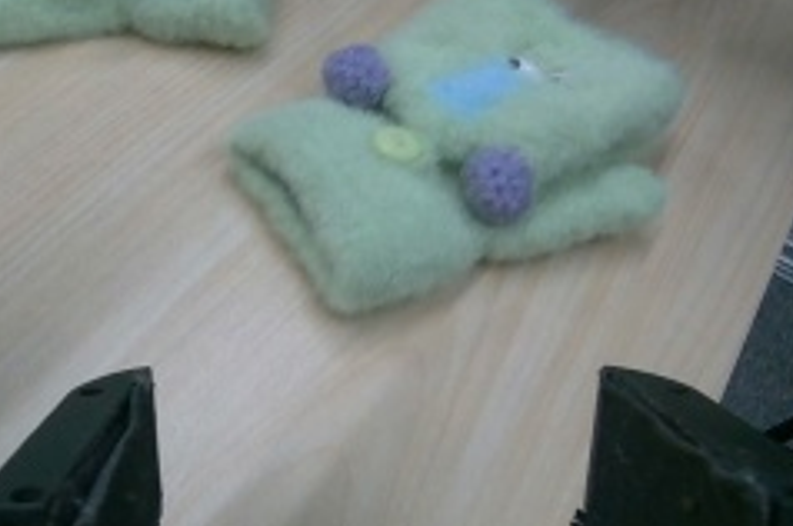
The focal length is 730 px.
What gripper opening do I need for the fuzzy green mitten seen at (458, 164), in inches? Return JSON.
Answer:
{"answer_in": 2.7}
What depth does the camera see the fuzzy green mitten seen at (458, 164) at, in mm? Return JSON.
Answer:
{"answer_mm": 163}
